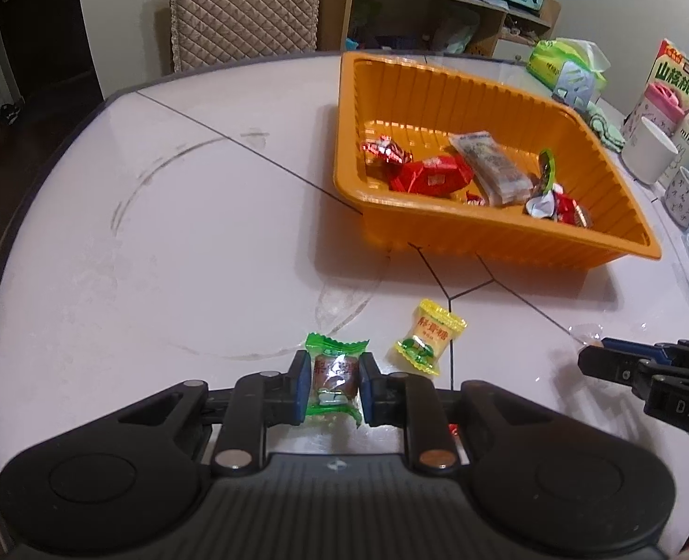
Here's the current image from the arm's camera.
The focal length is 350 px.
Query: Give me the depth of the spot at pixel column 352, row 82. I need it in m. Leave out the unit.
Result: 0.247
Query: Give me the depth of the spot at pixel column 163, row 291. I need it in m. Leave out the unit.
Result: 0.207
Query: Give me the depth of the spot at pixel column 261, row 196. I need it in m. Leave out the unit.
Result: 0.260
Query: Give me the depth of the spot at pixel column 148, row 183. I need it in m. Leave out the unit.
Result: 0.255
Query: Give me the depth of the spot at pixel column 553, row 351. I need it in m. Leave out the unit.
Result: 0.219
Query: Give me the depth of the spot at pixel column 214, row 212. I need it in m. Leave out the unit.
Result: 0.246
